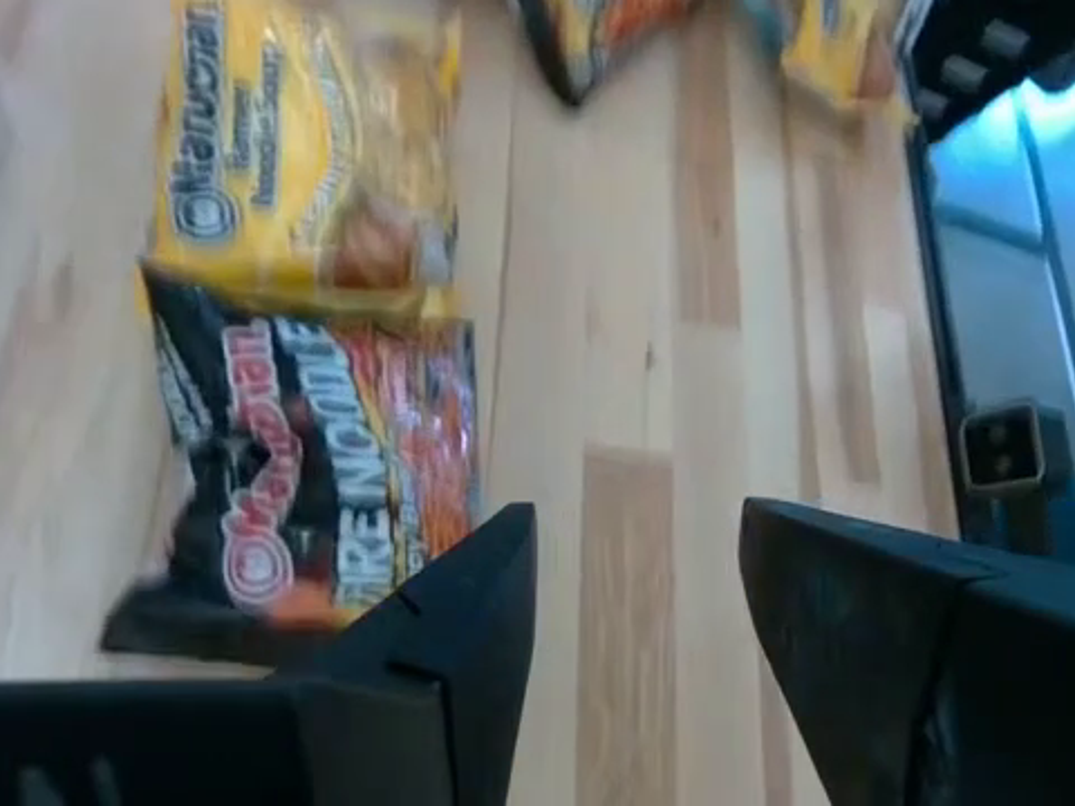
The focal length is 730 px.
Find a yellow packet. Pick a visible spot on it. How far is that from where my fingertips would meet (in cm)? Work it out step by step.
Where the fingertips would meet: pixel (638, 537), depth ≈ 11.0 cm
Yellow packet: pixel (307, 101), depth ≈ 28.2 cm
Forward = object depth - fingertip depth = 28.2 - 11.0 = 17.2 cm
Right of the fingertips ≈ -11.3 cm
Down from the fingertips ≈ -14.0 cm
Distance = √(forward² + right² + down²) = √(17.2² + (-11.3)² + (-14.0)²) = 24.9 cm
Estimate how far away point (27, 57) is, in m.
0.277
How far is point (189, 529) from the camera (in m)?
0.220
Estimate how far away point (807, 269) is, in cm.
41.6
